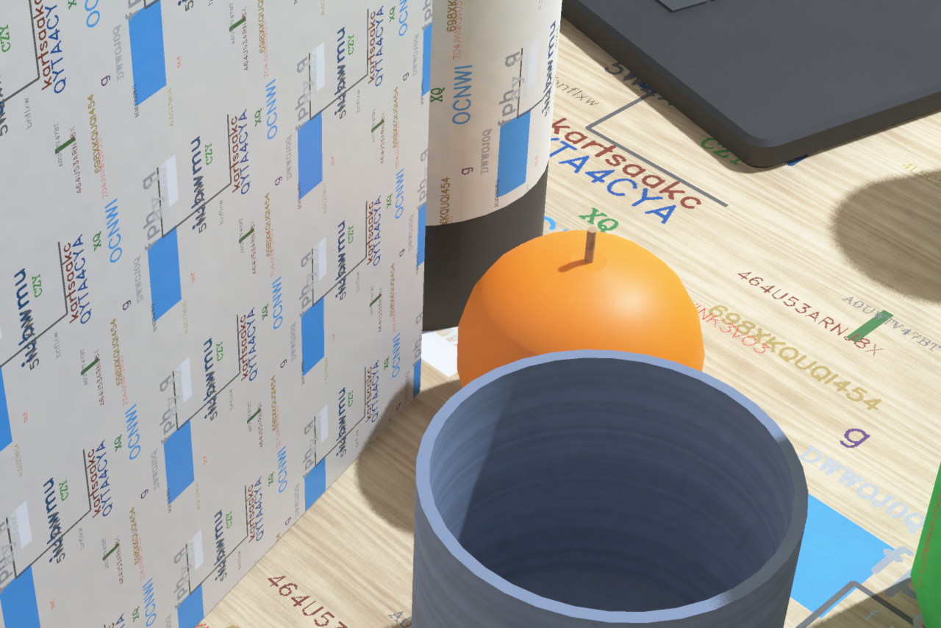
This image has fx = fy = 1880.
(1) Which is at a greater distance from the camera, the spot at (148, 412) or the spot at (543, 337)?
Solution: spot at (543, 337)
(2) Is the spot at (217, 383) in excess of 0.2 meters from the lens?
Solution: yes
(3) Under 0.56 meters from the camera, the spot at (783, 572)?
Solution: yes
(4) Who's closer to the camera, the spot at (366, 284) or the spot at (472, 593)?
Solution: spot at (472, 593)
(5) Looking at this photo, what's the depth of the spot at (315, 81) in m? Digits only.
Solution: 0.434
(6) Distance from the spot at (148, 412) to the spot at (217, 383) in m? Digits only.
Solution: 0.027
